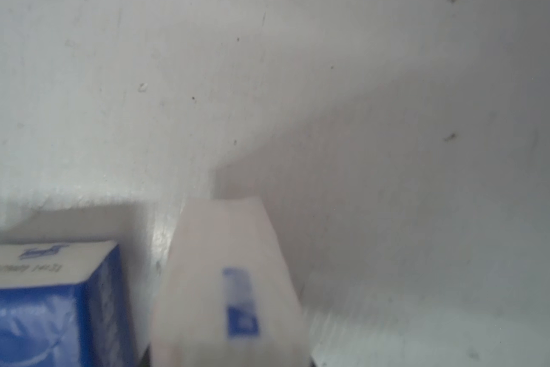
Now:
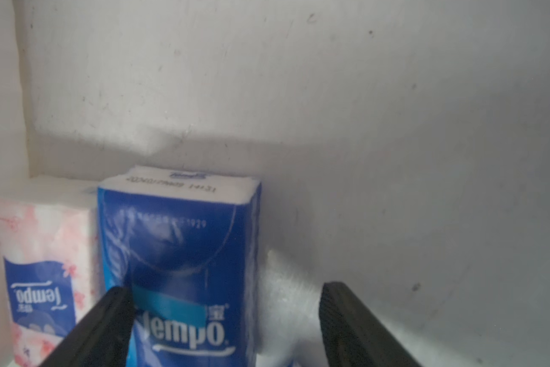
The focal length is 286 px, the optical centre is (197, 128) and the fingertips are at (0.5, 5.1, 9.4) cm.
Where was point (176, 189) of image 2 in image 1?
[17, 274]
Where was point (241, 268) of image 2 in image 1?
[88, 344]
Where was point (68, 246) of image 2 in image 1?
out of view
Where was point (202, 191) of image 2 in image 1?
[45, 272]
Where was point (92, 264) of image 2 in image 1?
out of view
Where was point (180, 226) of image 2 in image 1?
[19, 316]
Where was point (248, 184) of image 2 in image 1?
[99, 253]
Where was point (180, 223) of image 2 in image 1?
[19, 313]
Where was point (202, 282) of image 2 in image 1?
out of view
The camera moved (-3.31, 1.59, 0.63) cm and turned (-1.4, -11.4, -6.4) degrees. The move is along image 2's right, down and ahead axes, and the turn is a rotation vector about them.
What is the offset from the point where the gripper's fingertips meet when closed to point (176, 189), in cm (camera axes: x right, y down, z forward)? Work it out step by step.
Same point in image 1: (17, 274)
Lens distortion: small
Without the rotation = (17, 274) rotated by (1.4, 11.4, 6.4) degrees = (77, 236)
Disparity in x = 77 - 176 = -99 px
Pixels from centre = 77 - 197 = -120 px
Depth = (focal length * move right - pixels from centre * move ahead) / disparity = (286 * (-3.31) - (-120) * 0.63) / (-99) = (-946.66 - (-75.6)) / (-99) = -871.06 / (-99) = 8.8 cm
Right of the camera ~ -0.7 cm
Down from the camera ~ 1.7 cm
From the fingertips = (right, down, depth) - fingertips = (-0.7, 1.7, 8.8) - (0.5, 5.1, 9.4) = (-1.2, -3.4, -0.6) cm
Between the fingers? no
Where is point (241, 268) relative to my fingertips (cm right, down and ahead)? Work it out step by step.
Same point in image 1: (88, 344)
Lens distortion: small
Without the rotation = (88, 344) rotated by (1.4, 11.4, 6.4) degrees = (130, 312)
Disparity in x = 130 - 241 = -111 px
Pixels from centre = 130 - 197 = -67 px
Depth = (focal length * move right - pixels from centre * move ahead) / disparity = (286 * (-3.31) - (-67) * 0.63) / (-111) = (-946.66 - (-42.21)) / (-111) = -904.45 / (-111) = 8.1 cm
Right of the camera ~ 1.2 cm
Down from the camera ~ 3.7 cm
From the fingertips = (right, down, depth) - fingertips = (1.2, 3.7, 8.1) - (0.5, 5.1, 9.4) = (0.7, -1.4, -1.3) cm
Between the fingers? no
